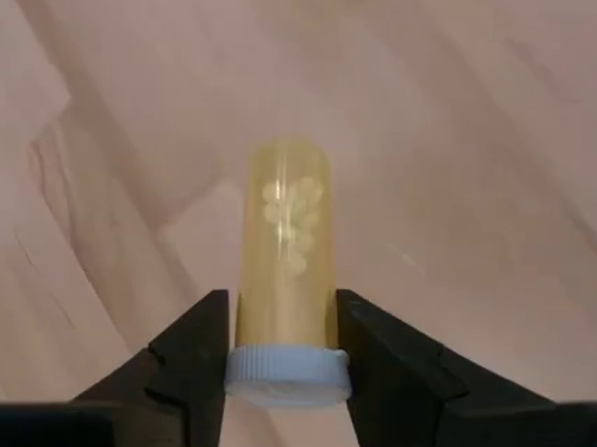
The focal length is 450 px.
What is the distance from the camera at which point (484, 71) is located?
0.155 meters

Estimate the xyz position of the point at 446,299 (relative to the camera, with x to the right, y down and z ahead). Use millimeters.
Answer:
(51, 27, 165)

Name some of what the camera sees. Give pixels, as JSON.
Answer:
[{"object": "small yellow see-through bottle", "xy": [284, 240]}]

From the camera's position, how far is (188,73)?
18.7 cm

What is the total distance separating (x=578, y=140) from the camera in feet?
0.490

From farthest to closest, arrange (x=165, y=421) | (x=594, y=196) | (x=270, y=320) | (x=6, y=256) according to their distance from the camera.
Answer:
1. (x=6, y=256)
2. (x=594, y=196)
3. (x=270, y=320)
4. (x=165, y=421)

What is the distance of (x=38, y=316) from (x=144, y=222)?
90mm

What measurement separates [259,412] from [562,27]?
0.175 m

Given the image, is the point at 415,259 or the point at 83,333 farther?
the point at 83,333

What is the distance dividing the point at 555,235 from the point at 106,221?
180mm

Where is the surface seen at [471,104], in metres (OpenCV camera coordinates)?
(0.056, -0.039, 0.157)

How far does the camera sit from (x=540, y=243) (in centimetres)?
15.5

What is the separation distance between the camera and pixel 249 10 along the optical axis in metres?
0.177

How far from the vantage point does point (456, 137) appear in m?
0.159

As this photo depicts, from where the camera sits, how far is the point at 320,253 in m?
0.102

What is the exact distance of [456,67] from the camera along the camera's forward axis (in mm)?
157

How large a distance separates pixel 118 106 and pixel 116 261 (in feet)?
0.238

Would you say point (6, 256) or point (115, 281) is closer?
point (115, 281)
